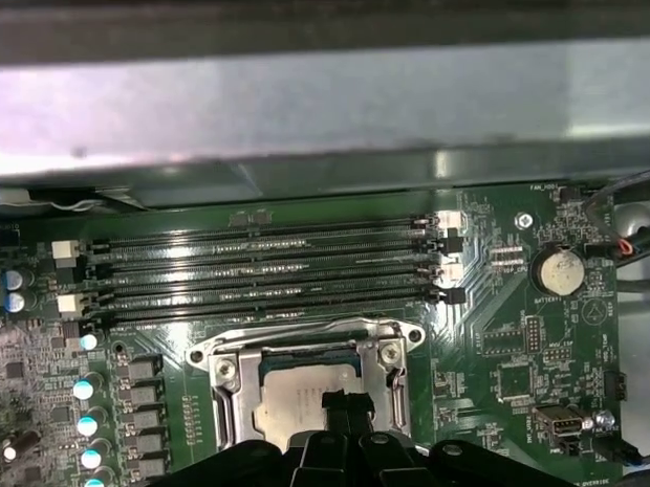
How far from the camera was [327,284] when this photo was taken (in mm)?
179

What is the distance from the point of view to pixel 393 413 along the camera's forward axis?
17.9 cm

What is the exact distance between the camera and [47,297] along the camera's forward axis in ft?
0.564

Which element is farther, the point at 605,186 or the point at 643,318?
the point at 643,318

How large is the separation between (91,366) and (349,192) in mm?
132

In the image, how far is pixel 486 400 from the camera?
0.188m

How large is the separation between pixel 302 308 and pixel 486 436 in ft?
0.345

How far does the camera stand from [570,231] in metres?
0.189

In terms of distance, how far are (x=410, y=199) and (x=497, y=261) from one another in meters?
0.049

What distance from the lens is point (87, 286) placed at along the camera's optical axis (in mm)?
161

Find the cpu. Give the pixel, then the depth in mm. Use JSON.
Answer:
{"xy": [287, 401], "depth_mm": 173}

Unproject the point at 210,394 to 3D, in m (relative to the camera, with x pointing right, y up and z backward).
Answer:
(-0.050, -0.066, -0.178)

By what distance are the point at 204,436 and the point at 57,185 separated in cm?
11.8

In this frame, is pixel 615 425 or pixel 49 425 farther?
pixel 615 425

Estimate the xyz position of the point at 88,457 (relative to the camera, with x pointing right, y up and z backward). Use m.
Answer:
(-0.098, -0.088, -0.167)

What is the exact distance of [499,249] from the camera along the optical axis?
186 mm

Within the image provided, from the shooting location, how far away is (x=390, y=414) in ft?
0.586
